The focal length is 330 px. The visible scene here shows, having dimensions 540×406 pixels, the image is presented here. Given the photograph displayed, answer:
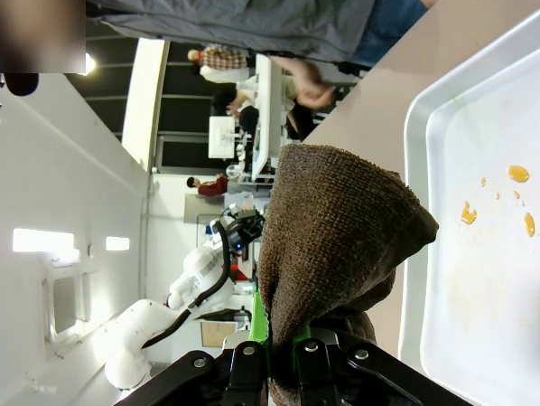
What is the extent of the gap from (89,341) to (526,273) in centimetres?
369.3

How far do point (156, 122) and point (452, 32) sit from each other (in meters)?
6.06

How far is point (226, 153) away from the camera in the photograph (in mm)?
5512

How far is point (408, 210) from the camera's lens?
0.349ft

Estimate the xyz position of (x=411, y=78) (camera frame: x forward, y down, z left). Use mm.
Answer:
(419, -178, -201)

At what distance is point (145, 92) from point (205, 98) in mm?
1124

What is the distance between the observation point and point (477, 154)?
11.54 inches

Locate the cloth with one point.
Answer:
(339,233)

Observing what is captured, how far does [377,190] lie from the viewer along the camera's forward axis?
105 millimetres

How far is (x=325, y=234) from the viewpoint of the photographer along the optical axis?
104mm

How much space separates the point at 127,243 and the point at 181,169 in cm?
178.8

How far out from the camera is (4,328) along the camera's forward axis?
4.952 feet

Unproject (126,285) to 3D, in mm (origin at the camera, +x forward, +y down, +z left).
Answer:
(4449, 1200, 2107)

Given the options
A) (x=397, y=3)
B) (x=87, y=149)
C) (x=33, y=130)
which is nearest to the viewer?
(x=397, y=3)

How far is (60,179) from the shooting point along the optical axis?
98.61 inches

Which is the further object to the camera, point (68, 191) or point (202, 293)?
point (68, 191)

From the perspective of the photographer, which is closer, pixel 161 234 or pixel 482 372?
pixel 482 372

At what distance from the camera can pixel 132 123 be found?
5.42 metres
